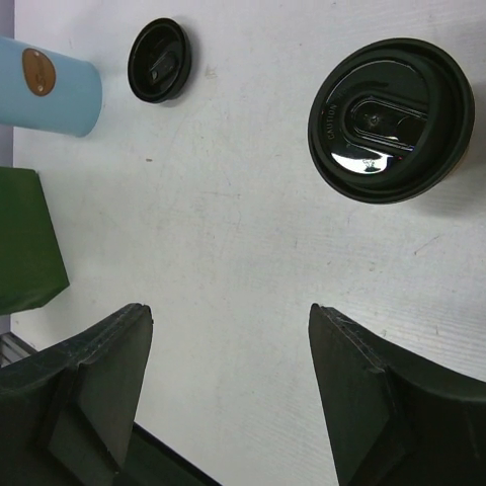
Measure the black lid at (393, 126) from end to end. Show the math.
True span ~ 8.3 cm
Opposite edges: (348, 58), (432, 184)
Span in the image = sqrt((432 - 348)**2 + (184 - 58)**2) = 151 px
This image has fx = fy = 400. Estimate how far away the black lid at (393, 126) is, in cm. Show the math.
Depth = focal length * true span / span in the image = 400 * 8.3 / 151 = 22.0 cm
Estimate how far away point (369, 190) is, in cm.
22.6
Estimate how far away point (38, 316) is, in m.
0.699
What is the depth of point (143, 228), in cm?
50.0
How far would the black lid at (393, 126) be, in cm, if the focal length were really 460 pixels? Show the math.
Depth = focal length * true span / span in the image = 460 * 8.3 / 151 = 25.3 cm
